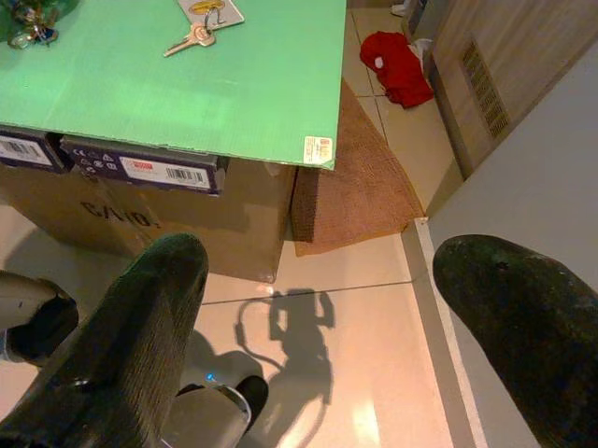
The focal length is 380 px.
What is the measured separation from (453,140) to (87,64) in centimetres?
82.0

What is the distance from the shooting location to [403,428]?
2.331ft

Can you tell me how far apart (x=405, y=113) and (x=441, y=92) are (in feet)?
0.327

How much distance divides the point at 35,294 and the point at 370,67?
0.924 meters

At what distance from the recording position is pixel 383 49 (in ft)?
3.280

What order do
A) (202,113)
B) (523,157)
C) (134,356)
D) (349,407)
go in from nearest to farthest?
(134,356), (202,113), (523,157), (349,407)

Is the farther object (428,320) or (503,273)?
(428,320)

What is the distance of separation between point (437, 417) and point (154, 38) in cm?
77.5

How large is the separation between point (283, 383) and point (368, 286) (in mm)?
264

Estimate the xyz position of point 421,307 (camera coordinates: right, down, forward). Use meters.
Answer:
(0.266, 0.181, 0.794)

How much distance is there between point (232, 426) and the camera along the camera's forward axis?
371 millimetres

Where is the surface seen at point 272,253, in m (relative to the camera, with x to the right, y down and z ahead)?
(-0.040, 0.053, 0.638)

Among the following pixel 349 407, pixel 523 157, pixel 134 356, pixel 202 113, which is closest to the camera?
pixel 134 356

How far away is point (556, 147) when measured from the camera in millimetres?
456

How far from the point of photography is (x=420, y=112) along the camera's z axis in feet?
3.231

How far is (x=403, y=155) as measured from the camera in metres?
0.937

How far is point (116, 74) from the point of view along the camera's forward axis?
0.334 m

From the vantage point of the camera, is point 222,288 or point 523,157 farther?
point 222,288

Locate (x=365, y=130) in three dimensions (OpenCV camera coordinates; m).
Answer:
(0.179, -0.235, 0.961)

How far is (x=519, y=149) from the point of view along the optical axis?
517 millimetres

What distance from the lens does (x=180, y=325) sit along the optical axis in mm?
82

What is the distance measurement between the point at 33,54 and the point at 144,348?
1.266ft

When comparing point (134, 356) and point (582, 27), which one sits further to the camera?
point (582, 27)
